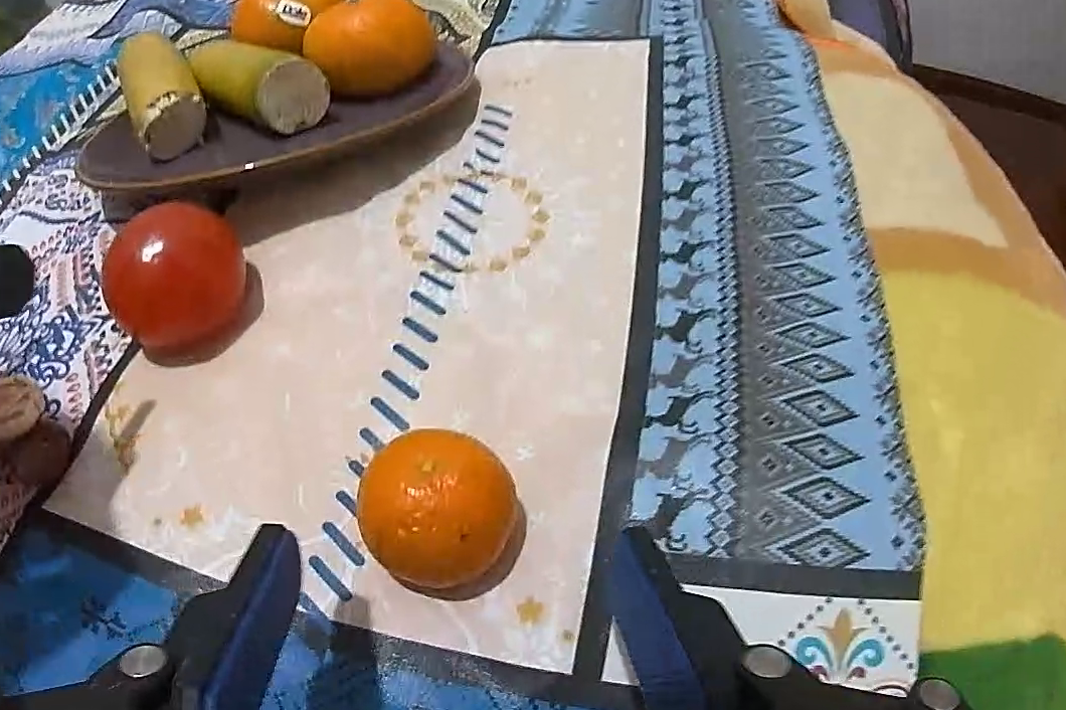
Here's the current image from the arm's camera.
will need to grip the orange at column 436, row 501, how wide is it I'd say 36mm.
How far does the orange at column 436, row 501 lie from the point of view of this shot? 133mm or so.
What is the distance between the camera and the dark round plate at column 118, row 160? Approximately 252mm.
How far are the orange at column 436, row 501 and the dark round plate at column 118, row 160 from each other? That's roughly 236mm.
